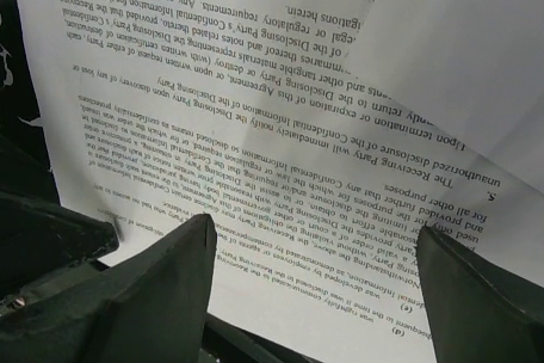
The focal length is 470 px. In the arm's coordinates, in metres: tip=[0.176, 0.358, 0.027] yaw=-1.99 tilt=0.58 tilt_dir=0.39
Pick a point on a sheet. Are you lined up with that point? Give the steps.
Sheet: pixel (191, 16)
Where the gripper would land: (333, 211)
Offset right in the picture ≈ -0.049 m
Offset up in the picture ≈ 0.064 m
Picture right, in the arm's axes = (cos(yaw), sin(yaw)) = (cos(-1.99), sin(-1.99)) = (-0.407, -0.913)
Picture up, in the arm's axes = (-sin(yaw), cos(yaw)) = (0.913, -0.407)
Move = offset right × picture right + offset up × picture up = -0.049 × (-0.407, -0.913) + 0.064 × (0.913, -0.407) = (0.078, 0.019) m
New position = tip + move = (0.176, 0.358) + (0.078, 0.019) = (0.254, 0.377) m
Length of the move = √(0.078² + 0.019²) = 0.080 m
Lined up (within 0.02 m)? 0.080 ≥ 0.02, so no
